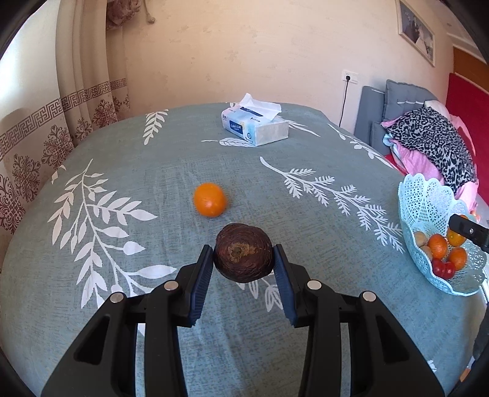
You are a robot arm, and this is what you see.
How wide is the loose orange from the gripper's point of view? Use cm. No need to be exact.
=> 4
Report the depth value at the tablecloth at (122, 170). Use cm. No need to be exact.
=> 29
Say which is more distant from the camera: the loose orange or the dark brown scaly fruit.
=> loose orange
